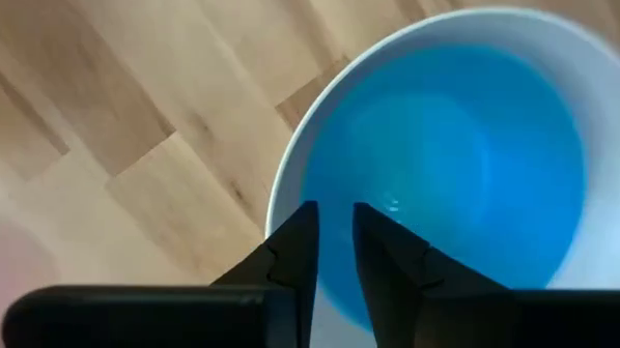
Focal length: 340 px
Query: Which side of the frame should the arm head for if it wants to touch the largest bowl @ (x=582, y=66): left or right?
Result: right
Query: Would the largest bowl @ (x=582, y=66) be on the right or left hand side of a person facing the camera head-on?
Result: left
